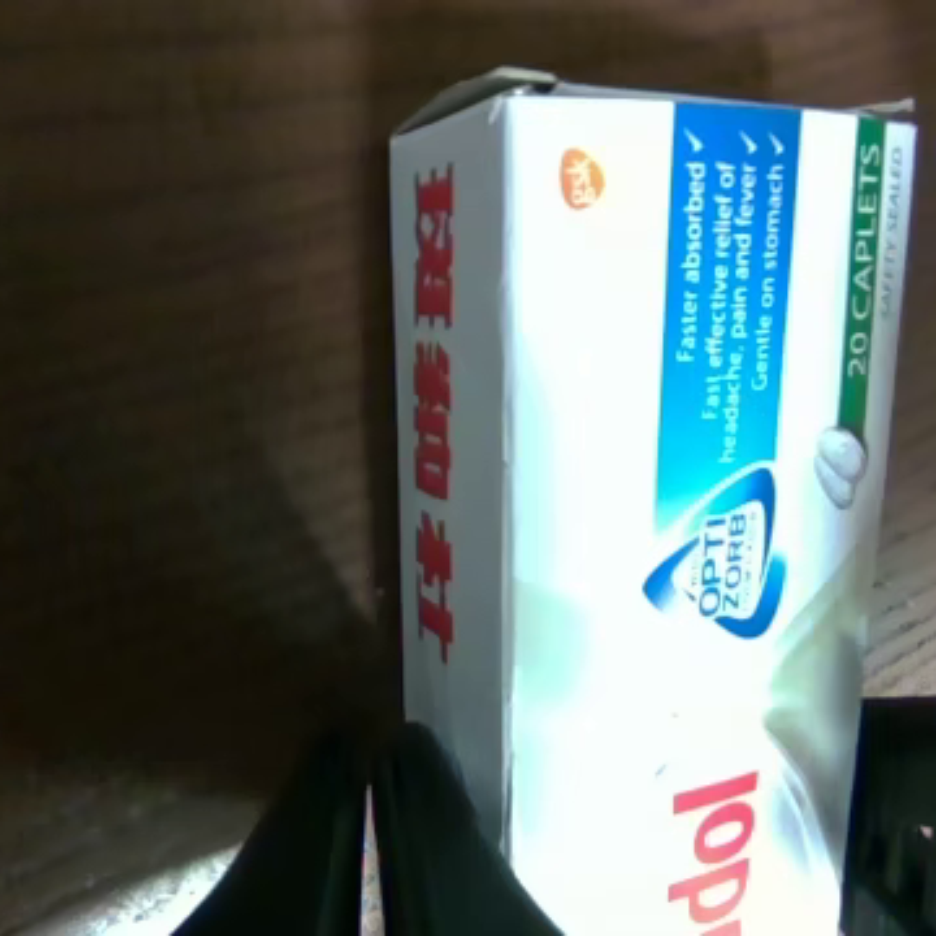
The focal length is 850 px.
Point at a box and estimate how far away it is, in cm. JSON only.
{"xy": [648, 237], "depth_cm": 7.3}
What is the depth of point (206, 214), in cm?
8.0
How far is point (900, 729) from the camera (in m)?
0.102
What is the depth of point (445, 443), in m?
0.082
